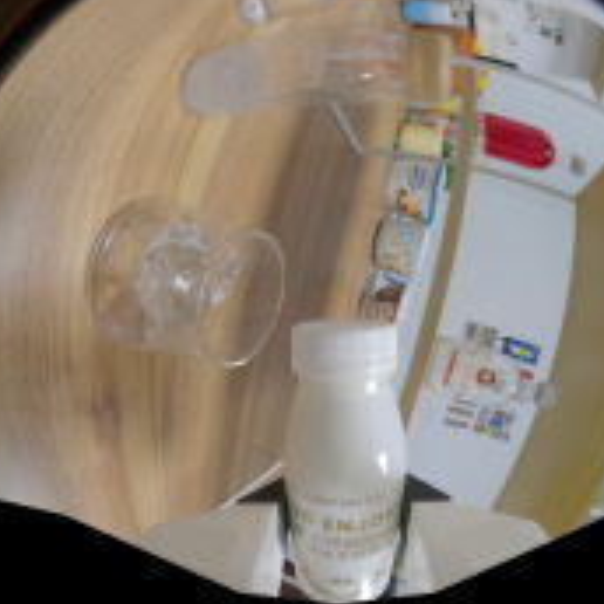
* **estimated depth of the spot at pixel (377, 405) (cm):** 9.3
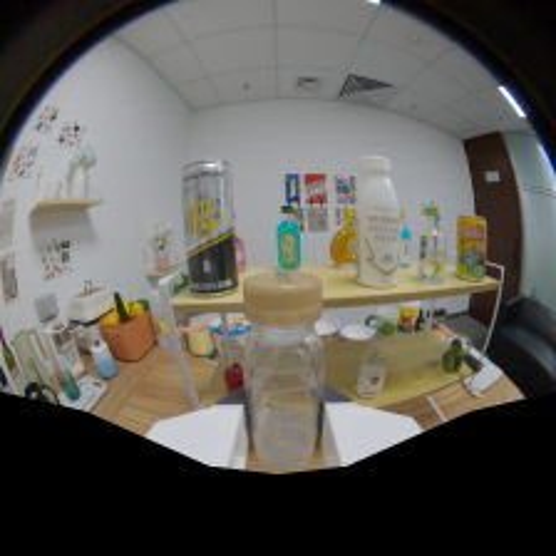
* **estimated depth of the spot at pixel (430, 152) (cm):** 173.9
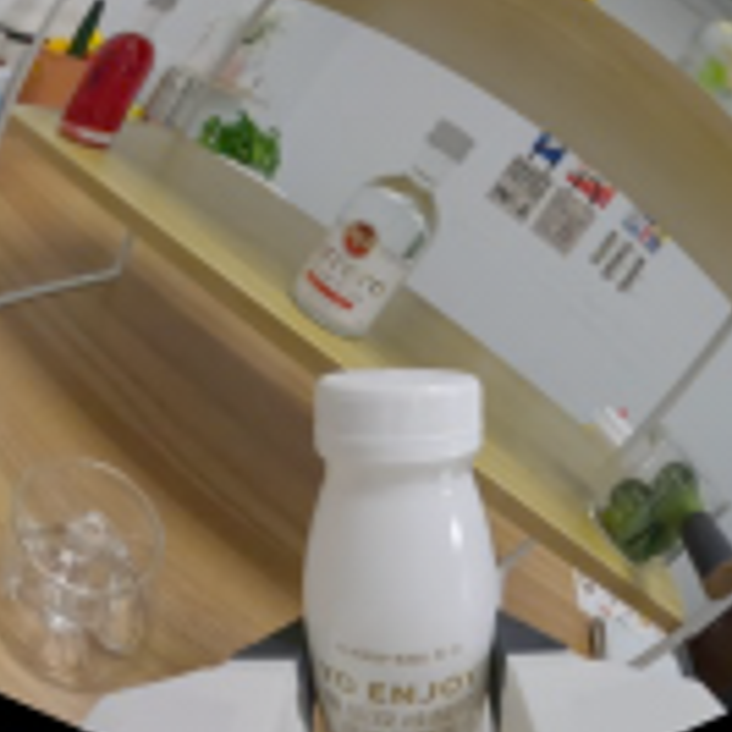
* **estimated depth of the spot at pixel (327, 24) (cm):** 160.1
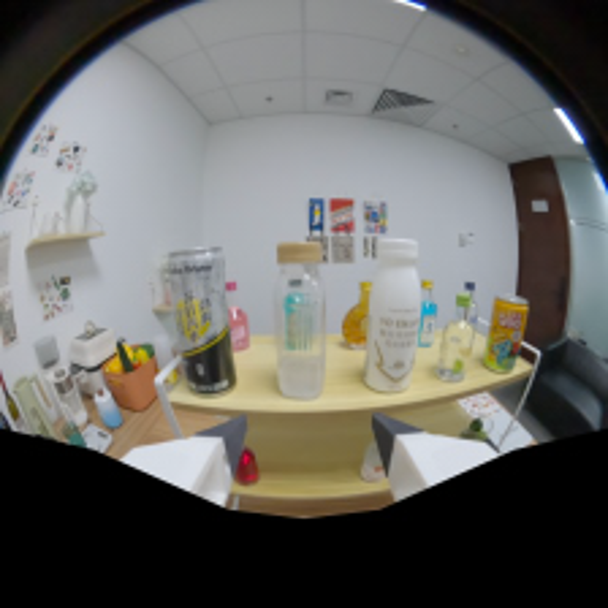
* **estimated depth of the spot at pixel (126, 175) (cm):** 81.7
